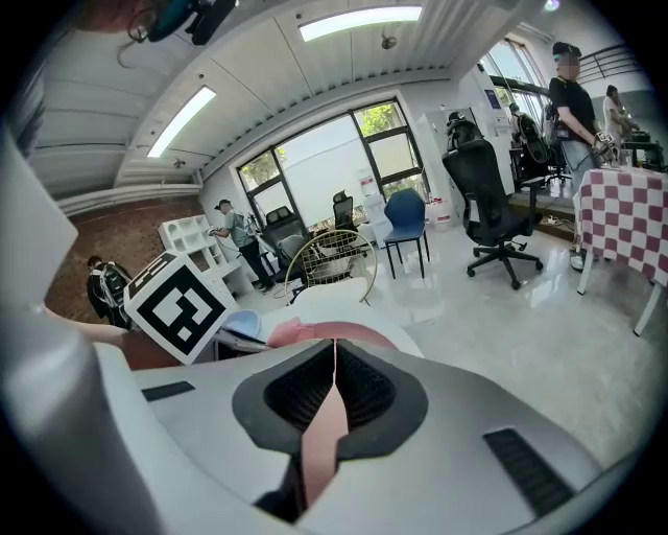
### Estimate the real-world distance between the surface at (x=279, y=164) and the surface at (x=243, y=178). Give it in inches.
About 34.8 in

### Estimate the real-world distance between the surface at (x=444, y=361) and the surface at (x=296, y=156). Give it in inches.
About 138.4 in

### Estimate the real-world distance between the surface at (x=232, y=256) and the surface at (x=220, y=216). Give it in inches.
About 36.4 in

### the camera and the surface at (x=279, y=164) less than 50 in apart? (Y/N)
N

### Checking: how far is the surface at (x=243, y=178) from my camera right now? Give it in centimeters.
About 287.7 cm

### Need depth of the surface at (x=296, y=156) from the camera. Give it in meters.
About 2.659 m

